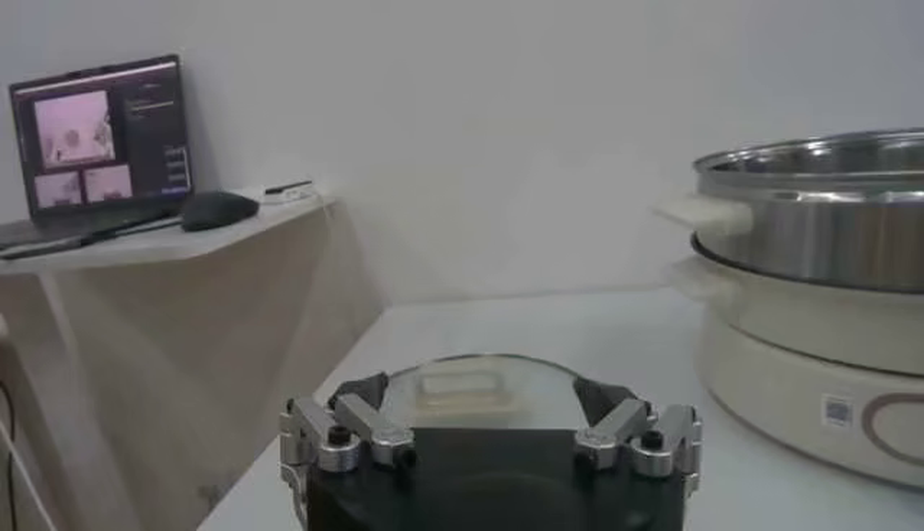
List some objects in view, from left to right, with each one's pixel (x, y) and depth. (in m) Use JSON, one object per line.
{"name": "black laptop", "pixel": [101, 149], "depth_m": 0.838}
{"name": "white wall shelf", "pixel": [171, 243], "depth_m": 0.503}
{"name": "black computer mouse", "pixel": [218, 208], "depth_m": 0.569}
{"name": "white electric cooker", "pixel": [807, 264], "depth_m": 0.316}
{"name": "stainless steel steamer pot", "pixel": [845, 209], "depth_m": 0.292}

